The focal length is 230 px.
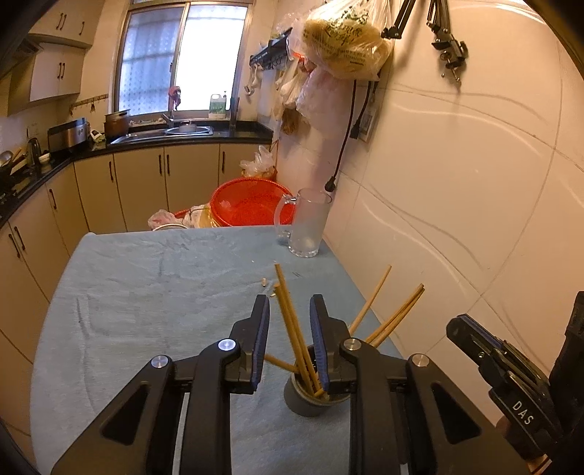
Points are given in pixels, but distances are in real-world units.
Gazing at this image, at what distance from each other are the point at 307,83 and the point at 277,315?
63.7 centimetres

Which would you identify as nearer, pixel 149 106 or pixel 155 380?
pixel 155 380

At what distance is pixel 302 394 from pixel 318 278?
12.06 inches

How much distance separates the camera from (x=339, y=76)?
478 millimetres

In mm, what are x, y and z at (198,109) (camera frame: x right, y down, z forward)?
(-782, -1154, 1568)

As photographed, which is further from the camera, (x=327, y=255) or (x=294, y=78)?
(x=294, y=78)

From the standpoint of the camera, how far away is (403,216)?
1.579 feet

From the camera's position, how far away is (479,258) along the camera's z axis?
0.986 ft

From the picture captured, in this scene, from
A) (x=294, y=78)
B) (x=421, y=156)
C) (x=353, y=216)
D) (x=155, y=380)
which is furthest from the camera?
(x=294, y=78)

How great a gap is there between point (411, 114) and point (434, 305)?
17.16 inches

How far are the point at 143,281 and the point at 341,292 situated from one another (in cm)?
42.6

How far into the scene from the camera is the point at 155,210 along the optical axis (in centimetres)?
137.3

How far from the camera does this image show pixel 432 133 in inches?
14.27

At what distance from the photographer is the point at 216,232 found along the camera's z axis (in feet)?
1.862

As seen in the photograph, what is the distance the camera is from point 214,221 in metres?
0.793

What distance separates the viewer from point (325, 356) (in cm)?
7.2

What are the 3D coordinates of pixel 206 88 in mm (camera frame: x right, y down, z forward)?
(-717, -1332, 1490)
